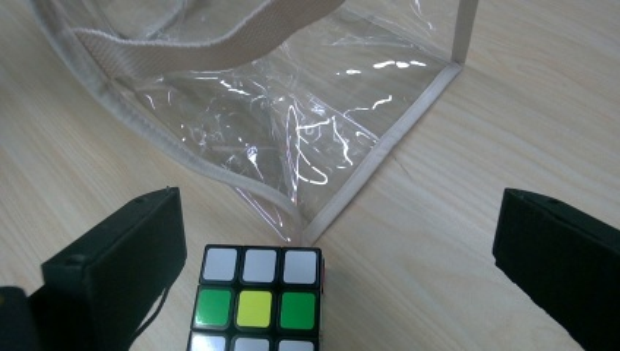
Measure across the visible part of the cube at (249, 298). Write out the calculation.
Real size ≈ 5.5 cm
Opposite edges: (196, 297), (320, 301)
Apparent size = √((320 − 196)² + (301 − 297)²) = 124 px
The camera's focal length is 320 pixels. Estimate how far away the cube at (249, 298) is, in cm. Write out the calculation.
Distance = focal length × real size / apparent size = 320 × 5.5 / 124 = 14.2 cm
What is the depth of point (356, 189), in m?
0.22
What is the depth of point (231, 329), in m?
0.13
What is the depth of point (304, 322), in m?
0.13
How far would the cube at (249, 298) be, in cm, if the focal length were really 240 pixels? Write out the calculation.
Distance = focal length × real size / apparent size = 240 × 5.5 / 124 = 10.6 cm
